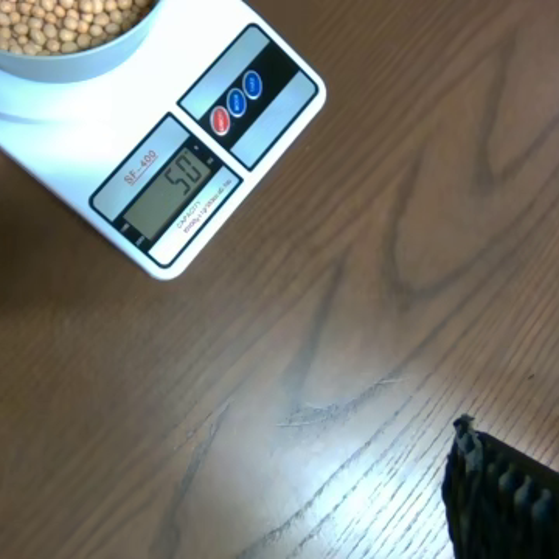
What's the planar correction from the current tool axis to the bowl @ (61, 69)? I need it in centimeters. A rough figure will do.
7 cm left; 6 cm up
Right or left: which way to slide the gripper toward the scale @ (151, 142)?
Left
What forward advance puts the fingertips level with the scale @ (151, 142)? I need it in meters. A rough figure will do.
0.21 m
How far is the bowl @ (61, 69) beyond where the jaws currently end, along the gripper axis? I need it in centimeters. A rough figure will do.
17 cm
